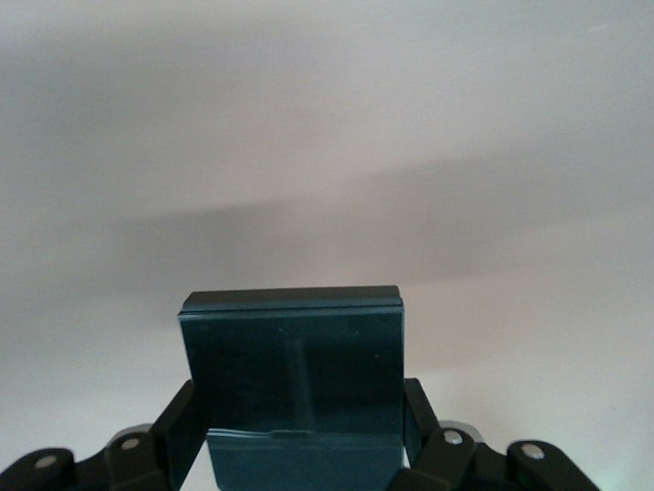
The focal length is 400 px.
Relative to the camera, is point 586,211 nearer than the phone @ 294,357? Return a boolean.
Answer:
false
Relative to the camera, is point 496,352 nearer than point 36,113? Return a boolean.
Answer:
false
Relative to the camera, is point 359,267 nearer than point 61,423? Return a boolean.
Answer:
true
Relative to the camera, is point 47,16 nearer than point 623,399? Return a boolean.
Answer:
true
